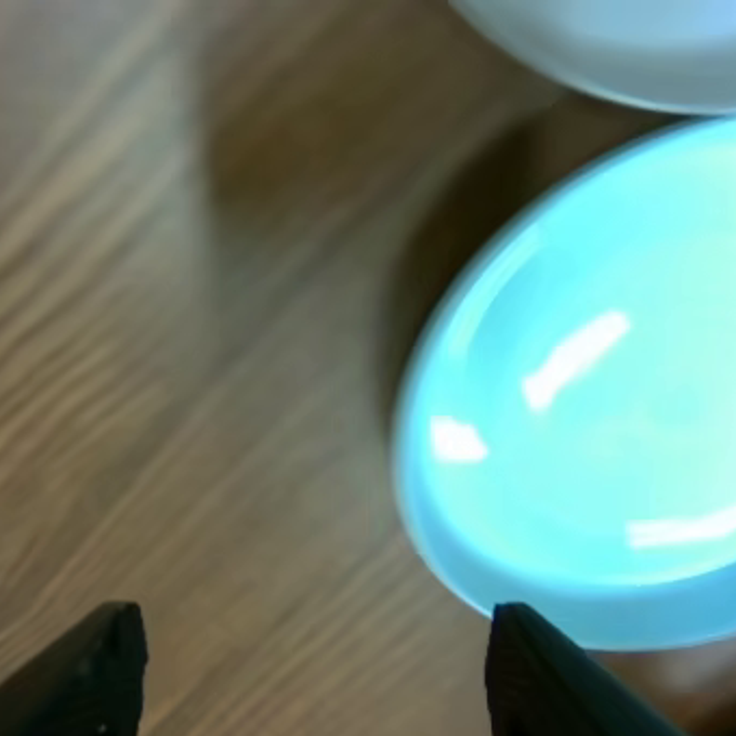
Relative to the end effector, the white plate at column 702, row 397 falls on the right.
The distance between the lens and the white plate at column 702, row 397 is twenty-three centimetres.
